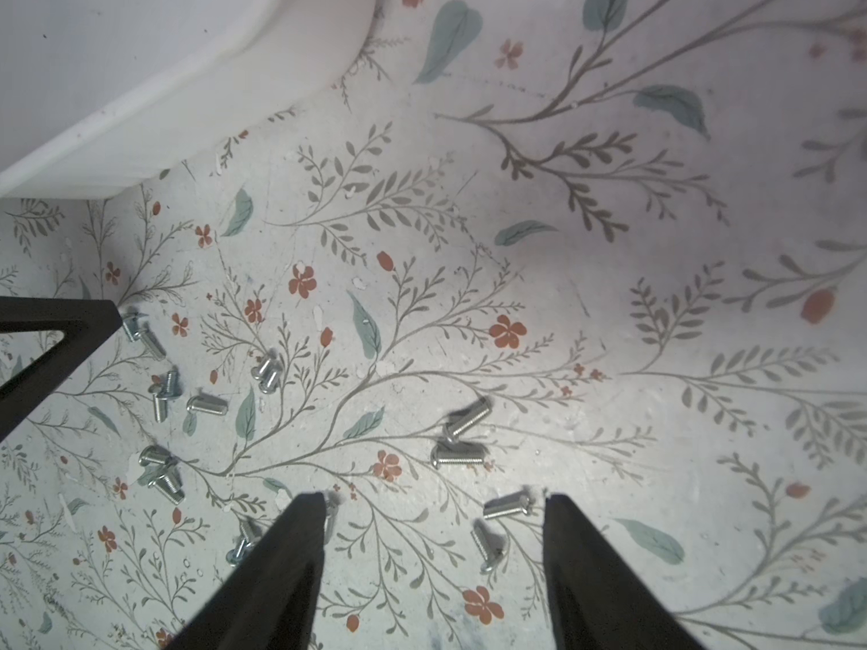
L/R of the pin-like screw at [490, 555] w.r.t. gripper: right
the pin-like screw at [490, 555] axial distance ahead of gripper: 5 centimetres
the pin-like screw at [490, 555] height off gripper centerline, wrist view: 9 centimetres down
